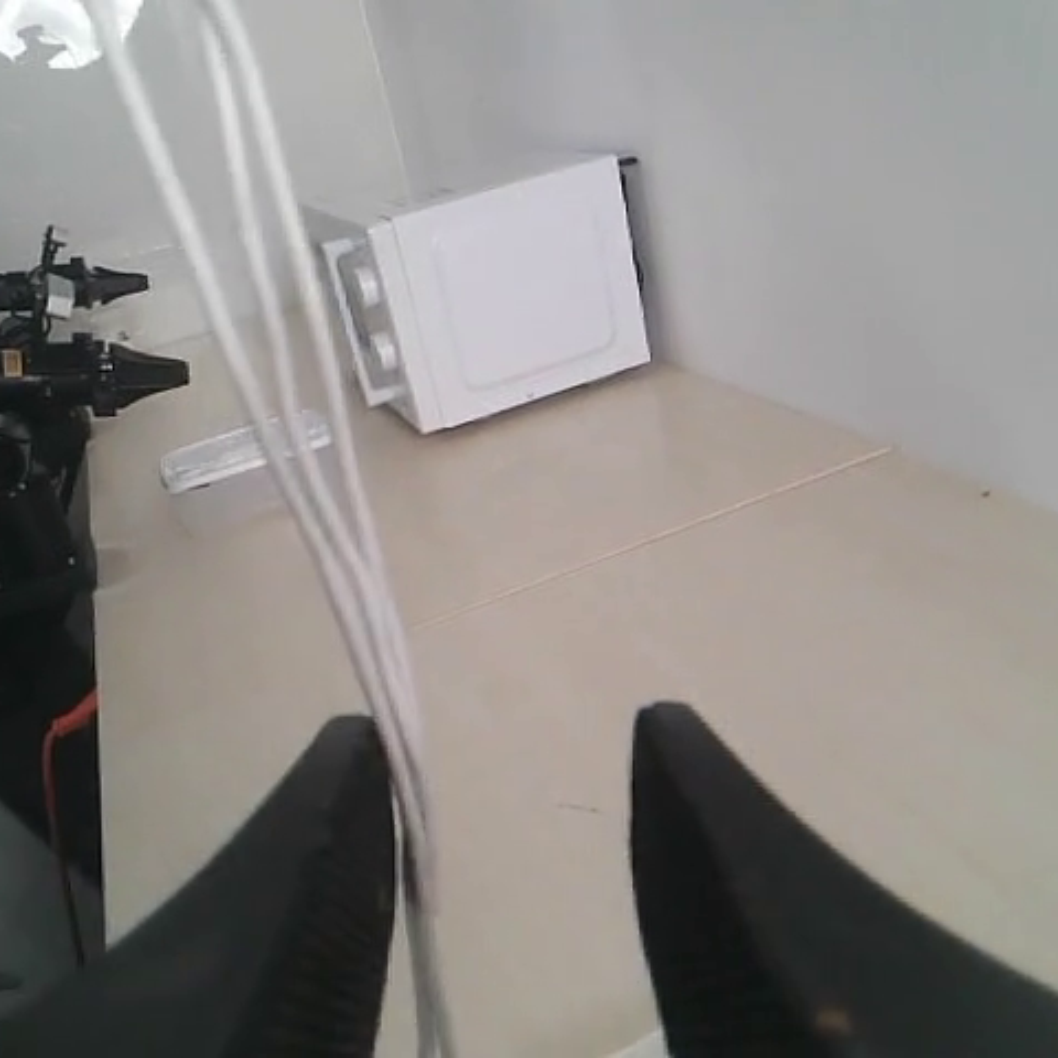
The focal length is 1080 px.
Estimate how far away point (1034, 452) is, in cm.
79.9
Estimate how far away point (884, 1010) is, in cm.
6.4
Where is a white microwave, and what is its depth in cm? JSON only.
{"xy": [488, 296], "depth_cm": 117.1}
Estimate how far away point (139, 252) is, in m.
1.966
